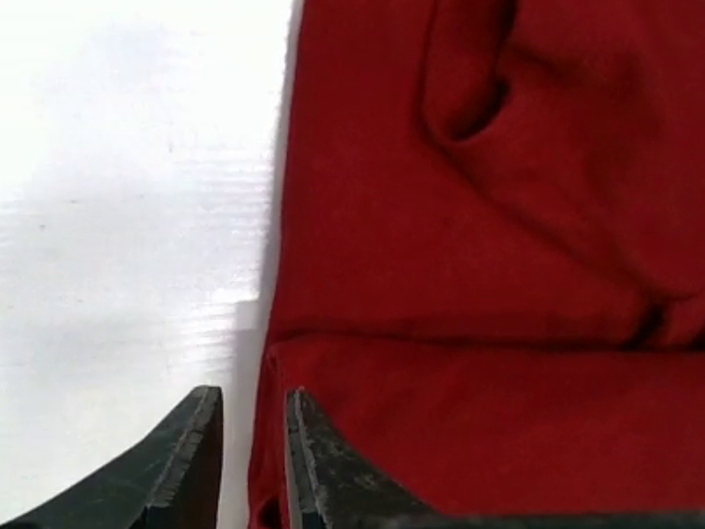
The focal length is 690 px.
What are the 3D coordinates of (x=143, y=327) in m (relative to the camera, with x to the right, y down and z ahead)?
(-0.065, 0.019, 0.207)

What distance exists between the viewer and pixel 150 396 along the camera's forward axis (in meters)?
0.212

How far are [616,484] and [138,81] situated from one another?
0.205m

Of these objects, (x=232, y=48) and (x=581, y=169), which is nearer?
(x=232, y=48)

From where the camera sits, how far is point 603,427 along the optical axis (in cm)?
23.9

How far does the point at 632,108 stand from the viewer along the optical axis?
23.3cm

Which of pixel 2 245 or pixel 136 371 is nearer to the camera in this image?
pixel 2 245

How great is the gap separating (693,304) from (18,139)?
9.25 inches

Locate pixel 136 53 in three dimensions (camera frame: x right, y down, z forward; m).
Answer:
(-0.060, -0.058, 0.189)

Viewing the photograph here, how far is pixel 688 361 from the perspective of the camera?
26.0 cm

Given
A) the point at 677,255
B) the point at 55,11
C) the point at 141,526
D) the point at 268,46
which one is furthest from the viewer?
the point at 677,255

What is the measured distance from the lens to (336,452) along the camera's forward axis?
0.103 meters

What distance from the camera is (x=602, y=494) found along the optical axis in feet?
0.792

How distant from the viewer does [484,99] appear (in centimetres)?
22.3

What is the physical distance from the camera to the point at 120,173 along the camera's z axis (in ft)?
0.638

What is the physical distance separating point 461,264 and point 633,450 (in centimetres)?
9.1

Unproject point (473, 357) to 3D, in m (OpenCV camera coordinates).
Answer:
(0.040, 0.031, 0.233)

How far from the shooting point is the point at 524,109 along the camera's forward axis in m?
0.223

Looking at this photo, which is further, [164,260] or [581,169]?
[581,169]

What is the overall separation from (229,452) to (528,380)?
6.12 inches

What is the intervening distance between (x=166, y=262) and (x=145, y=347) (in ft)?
0.091

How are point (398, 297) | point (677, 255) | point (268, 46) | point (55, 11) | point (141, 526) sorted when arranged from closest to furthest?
point (141, 526)
point (55, 11)
point (268, 46)
point (398, 297)
point (677, 255)

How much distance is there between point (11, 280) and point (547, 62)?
17.2 cm
